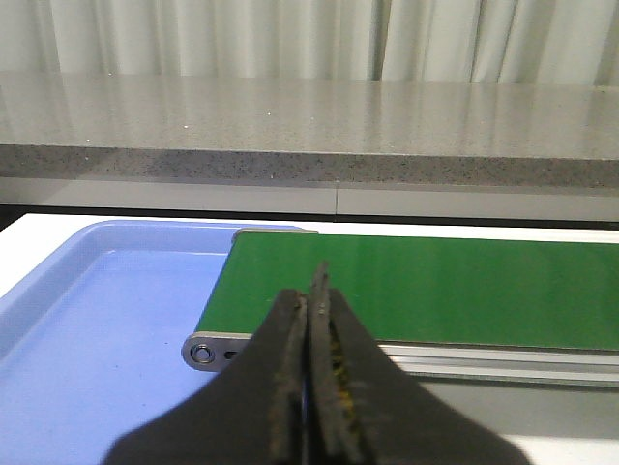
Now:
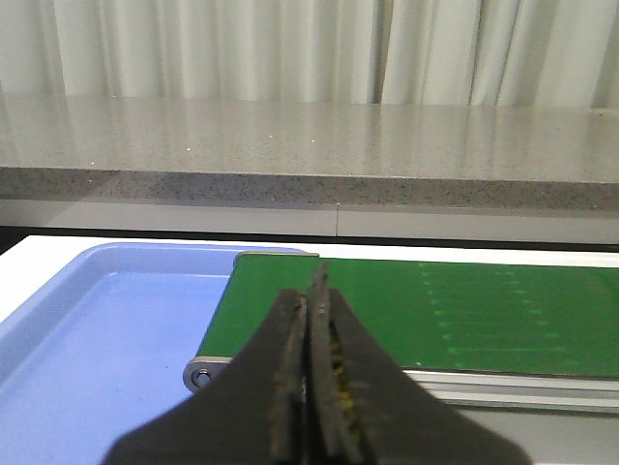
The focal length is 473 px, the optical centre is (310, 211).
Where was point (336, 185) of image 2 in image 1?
[335, 162]
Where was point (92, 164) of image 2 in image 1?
[88, 141]
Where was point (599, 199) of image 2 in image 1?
[600, 176]
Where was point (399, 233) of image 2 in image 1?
[399, 211]
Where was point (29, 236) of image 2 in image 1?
[26, 214]
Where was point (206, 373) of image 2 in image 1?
[205, 348]
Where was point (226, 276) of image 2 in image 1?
[225, 253]
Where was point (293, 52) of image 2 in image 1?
[292, 28]
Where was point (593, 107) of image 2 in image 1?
[595, 84]
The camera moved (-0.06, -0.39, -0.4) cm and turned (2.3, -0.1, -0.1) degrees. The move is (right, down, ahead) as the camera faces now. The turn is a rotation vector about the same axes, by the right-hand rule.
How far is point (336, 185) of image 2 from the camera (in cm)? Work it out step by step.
Same point in image 1: (335, 162)
Lens distortion: small
Corrected for the turn = (335, 162) rotated by (-2.3, 0.1, 0.1) degrees = (336, 181)
Shift in y = 181 − 185 = -4 px, too small to triangulate
Depth by eye ≈ 60.1 cm
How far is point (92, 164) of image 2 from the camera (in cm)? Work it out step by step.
Same point in image 1: (88, 141)
Lens distortion: small
Corrected for the turn = (88, 141) rotated by (-2.3, 0.1, 0.1) degrees = (90, 160)
Shift in y = 160 − 164 = -4 px, too small to triangulate
Depth by eye ≈ 62.3 cm
